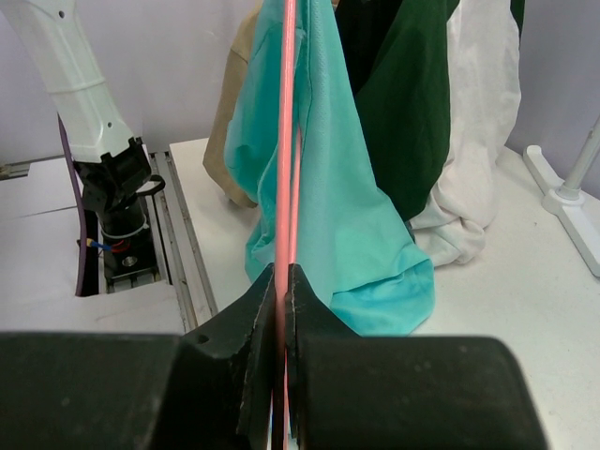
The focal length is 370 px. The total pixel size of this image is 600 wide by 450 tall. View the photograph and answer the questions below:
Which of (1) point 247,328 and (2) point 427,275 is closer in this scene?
(1) point 247,328

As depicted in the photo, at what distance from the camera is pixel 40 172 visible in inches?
28.12

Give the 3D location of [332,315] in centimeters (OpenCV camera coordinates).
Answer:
(0.8, 2.1, 9.1)

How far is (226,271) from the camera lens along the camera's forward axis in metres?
0.518

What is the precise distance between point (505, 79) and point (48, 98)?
0.849m

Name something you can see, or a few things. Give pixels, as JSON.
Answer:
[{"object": "hanger", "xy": [286, 140]}]

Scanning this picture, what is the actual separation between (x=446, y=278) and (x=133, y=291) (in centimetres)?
42.7

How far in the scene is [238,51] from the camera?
442mm

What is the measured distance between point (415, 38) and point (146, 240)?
447 mm

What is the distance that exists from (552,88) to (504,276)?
1.459 feet

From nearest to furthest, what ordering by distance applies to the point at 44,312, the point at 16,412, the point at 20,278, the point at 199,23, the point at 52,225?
1. the point at 16,412
2. the point at 44,312
3. the point at 20,278
4. the point at 52,225
5. the point at 199,23

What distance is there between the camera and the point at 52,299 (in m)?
0.478

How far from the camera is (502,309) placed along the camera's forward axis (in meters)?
0.471

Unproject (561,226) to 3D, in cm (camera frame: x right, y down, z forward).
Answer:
(43.3, -0.7, 60.3)

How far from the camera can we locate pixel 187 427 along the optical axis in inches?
1.46

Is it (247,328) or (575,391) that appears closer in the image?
(247,328)

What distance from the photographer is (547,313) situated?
466 mm

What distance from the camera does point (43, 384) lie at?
31 millimetres
